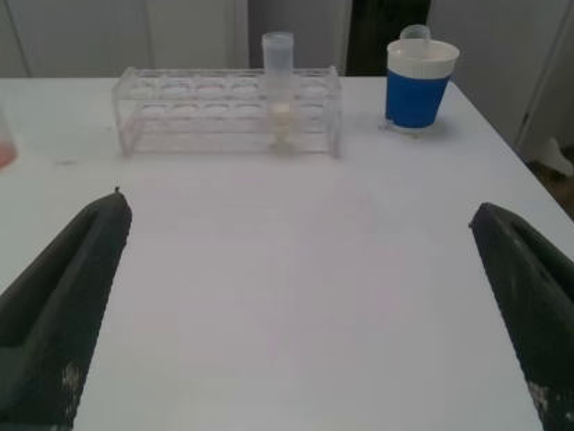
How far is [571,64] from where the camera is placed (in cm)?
157.9

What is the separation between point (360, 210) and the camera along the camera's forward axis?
1.381ft

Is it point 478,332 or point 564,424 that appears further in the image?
point 478,332

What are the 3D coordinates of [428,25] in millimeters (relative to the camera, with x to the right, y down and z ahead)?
(459, -616, 1511)

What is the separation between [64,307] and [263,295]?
255 mm

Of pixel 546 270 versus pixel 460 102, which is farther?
pixel 460 102

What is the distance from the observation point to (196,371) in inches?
11.12

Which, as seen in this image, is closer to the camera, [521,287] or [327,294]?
[521,287]

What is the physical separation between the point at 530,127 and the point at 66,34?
1.559 metres

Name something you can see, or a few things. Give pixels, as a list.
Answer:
- blue band (420, 86)

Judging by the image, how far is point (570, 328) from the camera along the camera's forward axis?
8.3 centimetres

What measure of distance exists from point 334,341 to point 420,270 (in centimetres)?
10.0

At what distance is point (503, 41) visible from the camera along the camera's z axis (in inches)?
59.21

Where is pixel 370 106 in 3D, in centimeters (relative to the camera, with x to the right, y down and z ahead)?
(11.0, -14.4, 61.0)

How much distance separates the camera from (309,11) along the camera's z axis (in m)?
1.219

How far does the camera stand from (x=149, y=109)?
1.658ft

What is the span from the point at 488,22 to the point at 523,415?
150.1 centimetres

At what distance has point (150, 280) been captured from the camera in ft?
1.128
